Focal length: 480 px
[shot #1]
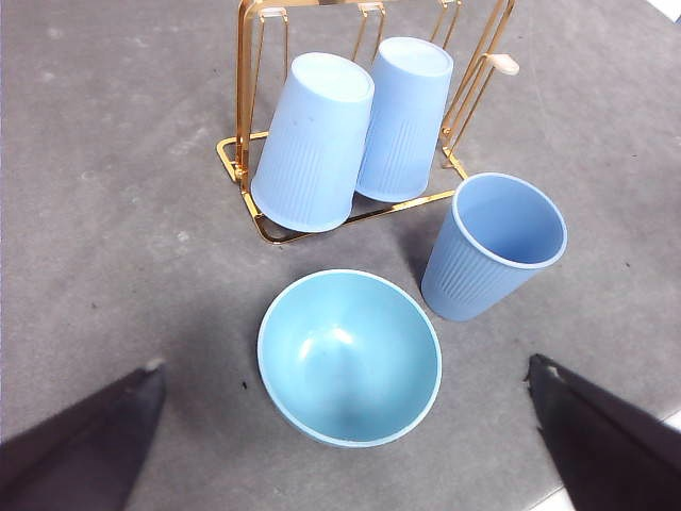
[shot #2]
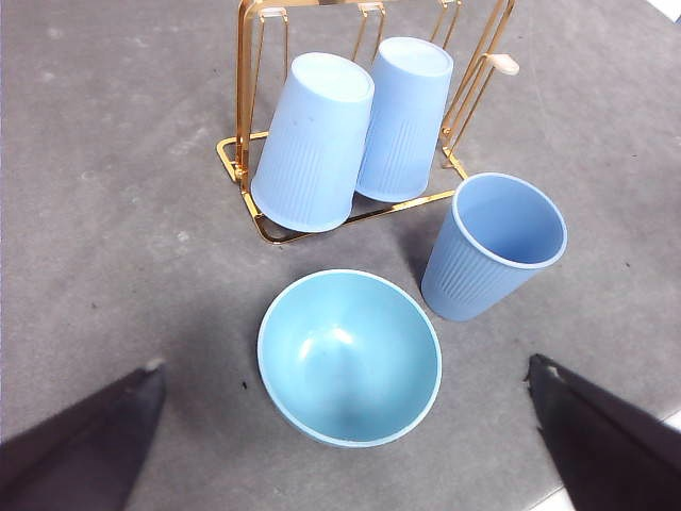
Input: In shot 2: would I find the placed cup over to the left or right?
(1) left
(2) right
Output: (2)
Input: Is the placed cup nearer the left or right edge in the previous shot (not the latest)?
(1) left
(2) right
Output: (2)
